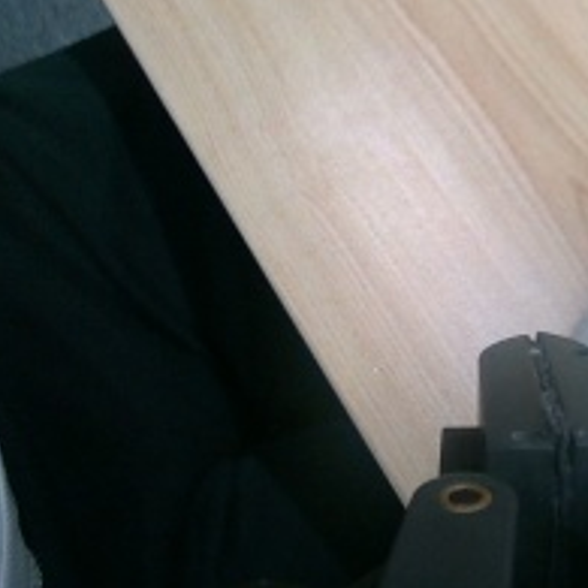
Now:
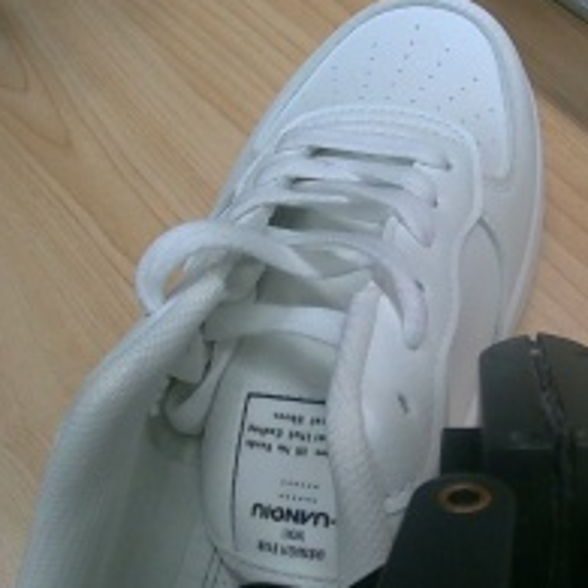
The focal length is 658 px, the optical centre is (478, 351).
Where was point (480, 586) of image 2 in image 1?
on the gripper
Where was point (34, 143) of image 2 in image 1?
out of view
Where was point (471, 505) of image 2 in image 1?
on the gripper
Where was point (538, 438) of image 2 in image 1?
on the gripper
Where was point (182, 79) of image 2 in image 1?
out of view
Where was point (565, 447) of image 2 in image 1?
on the gripper
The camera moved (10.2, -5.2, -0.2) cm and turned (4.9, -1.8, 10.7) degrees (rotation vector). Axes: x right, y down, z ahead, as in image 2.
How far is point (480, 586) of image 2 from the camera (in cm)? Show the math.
Same point in image 1: it moves with the camera, so can't triangulate
Estimated depth ≈ 5.9 cm
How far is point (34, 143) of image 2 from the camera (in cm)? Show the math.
Same point in image 1: out of view, so can't triangulate
Estimated depth ≈ 26.4 cm
